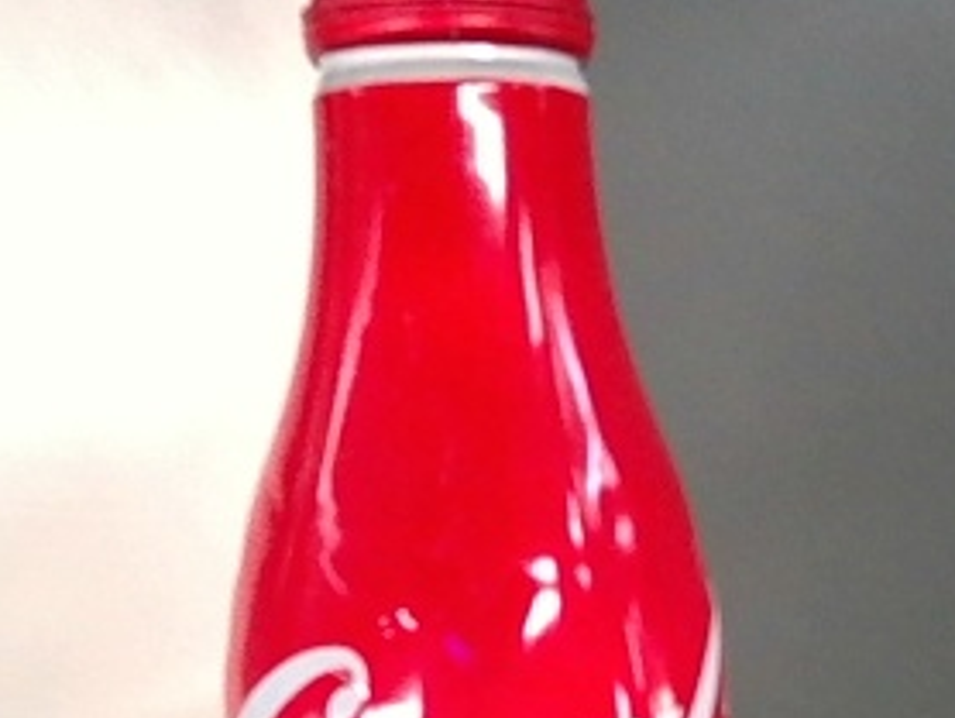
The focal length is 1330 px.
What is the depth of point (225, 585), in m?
0.365
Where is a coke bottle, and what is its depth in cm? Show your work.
Position in the image: (472, 681)
Edge pixels: (245, 561), (699, 561)
Size in pixels = 699 - 245 = 454 px
Actual size ≈ 4.2 cm
Distance = focal length × actual size / size in pixels = 1330 × 4.2 / 454 = 12.3 cm
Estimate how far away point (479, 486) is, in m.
0.116
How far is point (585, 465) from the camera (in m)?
0.119
